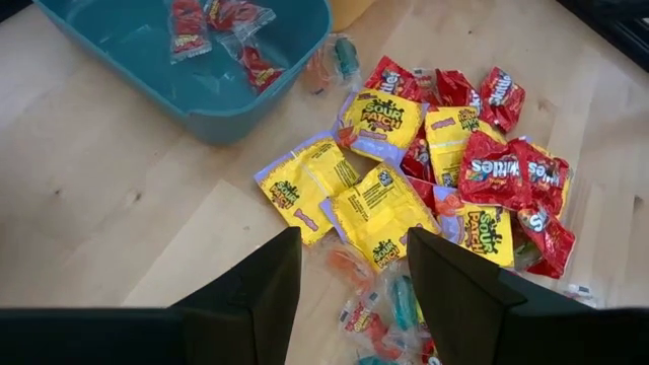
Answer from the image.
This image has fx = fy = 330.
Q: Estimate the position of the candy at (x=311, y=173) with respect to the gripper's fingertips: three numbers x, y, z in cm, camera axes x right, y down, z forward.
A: -2.3, -2.9, 16.8
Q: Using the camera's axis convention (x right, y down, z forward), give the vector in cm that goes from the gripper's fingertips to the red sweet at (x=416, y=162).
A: 7.1, -4.0, 19.1
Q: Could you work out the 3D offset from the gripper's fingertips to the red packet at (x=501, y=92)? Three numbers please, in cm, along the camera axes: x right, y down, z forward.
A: 18.9, -12.6, 26.3
